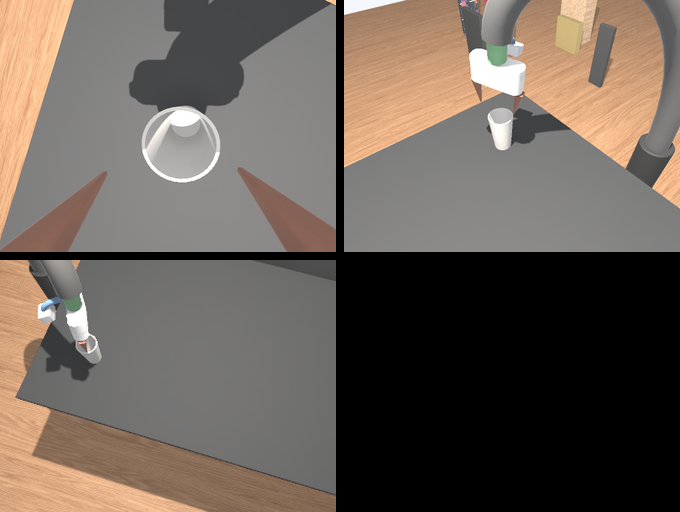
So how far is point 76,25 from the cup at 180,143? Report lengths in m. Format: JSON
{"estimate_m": 0.214}
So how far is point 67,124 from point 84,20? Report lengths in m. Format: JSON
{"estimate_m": 0.150}
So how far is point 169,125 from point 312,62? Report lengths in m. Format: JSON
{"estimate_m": 0.191}
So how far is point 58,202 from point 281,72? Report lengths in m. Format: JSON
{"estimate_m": 0.390}
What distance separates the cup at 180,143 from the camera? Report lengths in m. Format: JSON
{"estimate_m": 0.242}
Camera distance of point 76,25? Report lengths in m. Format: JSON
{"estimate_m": 0.260}
